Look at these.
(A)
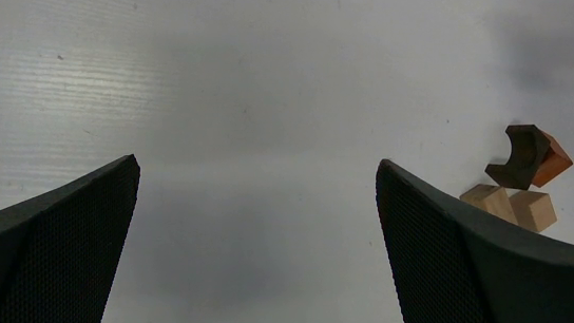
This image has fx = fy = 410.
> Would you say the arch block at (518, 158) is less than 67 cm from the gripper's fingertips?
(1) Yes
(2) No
(1)
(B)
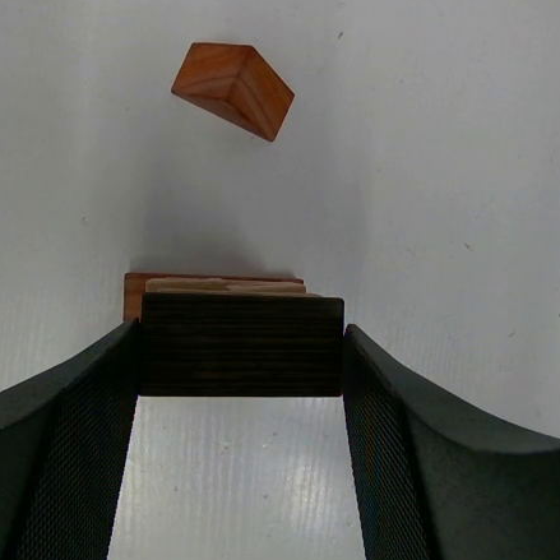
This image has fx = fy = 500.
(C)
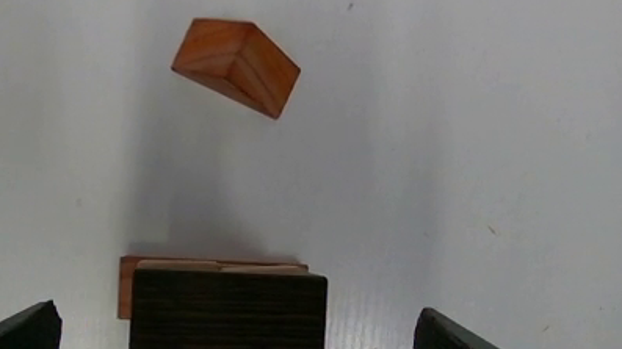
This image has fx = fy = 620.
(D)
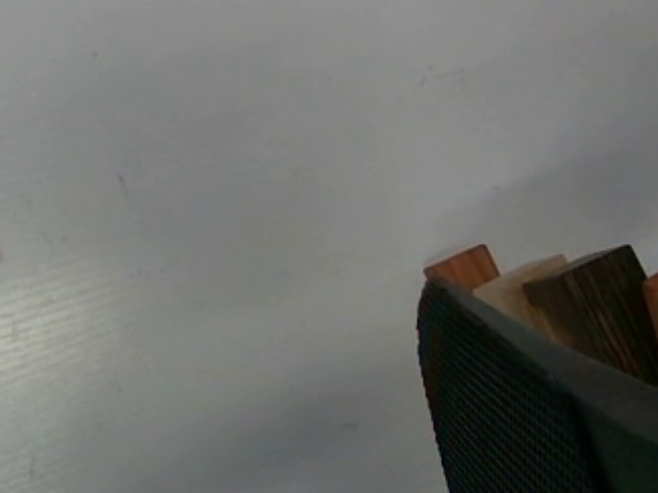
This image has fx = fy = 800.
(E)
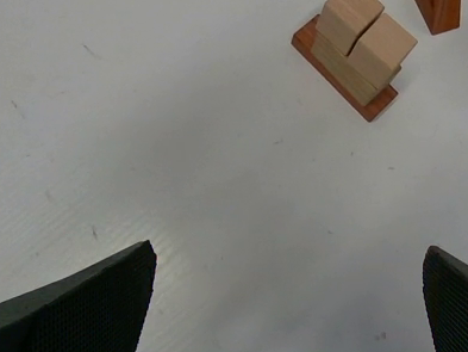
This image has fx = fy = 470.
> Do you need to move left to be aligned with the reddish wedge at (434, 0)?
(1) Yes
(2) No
(2)
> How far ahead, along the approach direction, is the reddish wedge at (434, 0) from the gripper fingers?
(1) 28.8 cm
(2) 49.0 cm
(1)
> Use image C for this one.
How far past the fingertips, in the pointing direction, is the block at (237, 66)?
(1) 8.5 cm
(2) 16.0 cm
(2)
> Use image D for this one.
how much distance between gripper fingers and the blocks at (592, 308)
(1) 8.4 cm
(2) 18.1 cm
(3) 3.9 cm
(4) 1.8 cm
(2)
